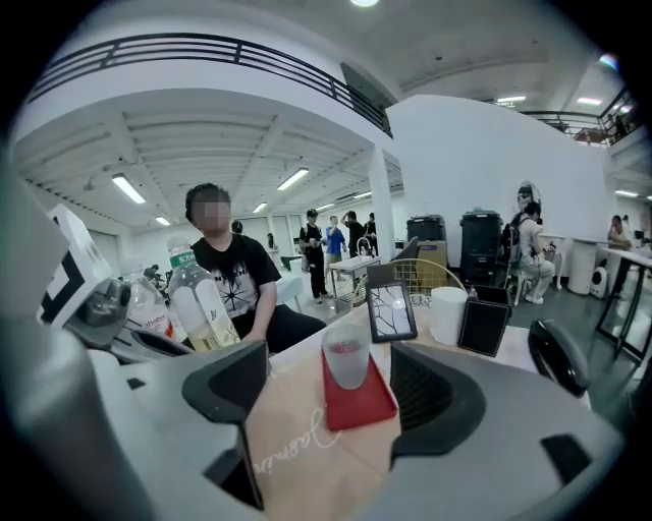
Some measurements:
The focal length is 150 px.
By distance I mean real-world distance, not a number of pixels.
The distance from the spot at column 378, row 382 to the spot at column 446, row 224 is 289cm.
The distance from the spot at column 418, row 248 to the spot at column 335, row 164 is 260cm.
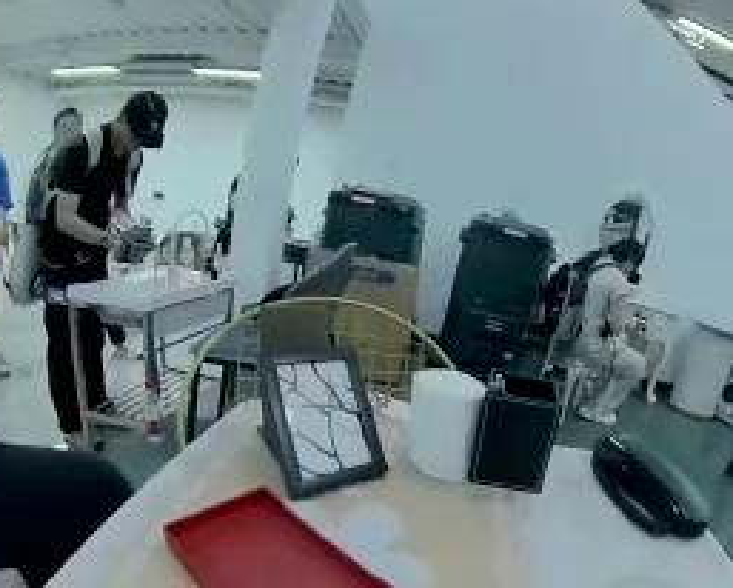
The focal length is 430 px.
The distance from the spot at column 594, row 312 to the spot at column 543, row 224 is 114cm.
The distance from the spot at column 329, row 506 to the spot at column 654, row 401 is 325cm.
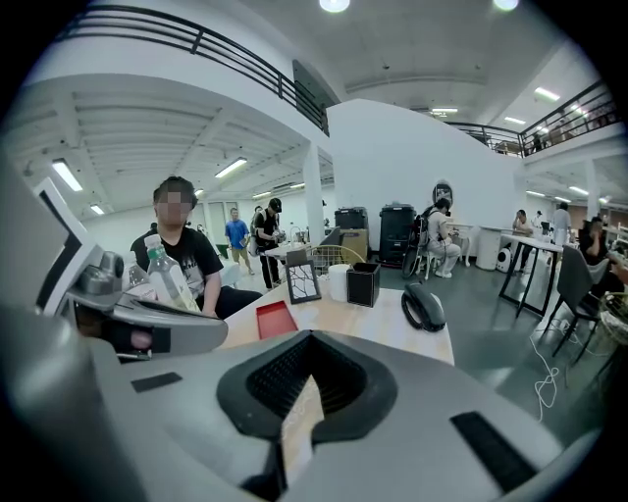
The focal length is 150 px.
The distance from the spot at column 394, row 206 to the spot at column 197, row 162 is 385cm.
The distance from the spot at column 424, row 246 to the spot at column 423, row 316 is 187cm.
